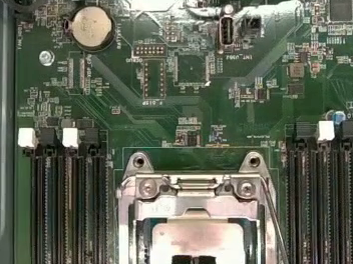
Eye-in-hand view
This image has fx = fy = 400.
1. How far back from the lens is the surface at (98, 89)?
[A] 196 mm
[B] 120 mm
A
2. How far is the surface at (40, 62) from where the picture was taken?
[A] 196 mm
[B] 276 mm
A
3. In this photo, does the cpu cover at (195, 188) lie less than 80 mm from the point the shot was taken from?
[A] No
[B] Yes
A
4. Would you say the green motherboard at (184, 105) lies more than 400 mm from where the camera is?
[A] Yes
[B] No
B
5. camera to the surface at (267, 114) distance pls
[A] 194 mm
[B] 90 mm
A
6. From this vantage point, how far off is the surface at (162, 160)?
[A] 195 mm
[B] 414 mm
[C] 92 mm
A
